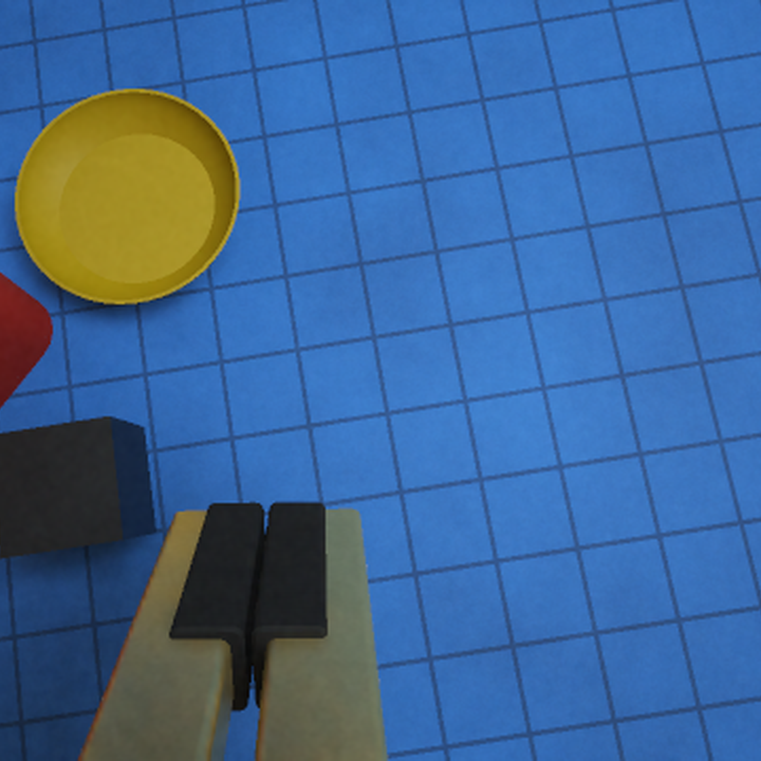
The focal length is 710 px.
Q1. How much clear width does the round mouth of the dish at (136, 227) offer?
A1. 5.8 cm.

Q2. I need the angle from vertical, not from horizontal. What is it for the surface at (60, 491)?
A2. 90 deg.

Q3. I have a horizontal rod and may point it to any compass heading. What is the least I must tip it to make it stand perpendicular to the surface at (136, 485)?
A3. 0 deg.

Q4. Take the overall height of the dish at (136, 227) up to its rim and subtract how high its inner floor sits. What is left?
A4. 0.9 cm.

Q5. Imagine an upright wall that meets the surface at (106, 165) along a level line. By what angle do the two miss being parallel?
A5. 90 deg.

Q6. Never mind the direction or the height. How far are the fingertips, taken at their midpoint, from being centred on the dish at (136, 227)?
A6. 9.5 cm.

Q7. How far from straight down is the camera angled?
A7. 9 deg.

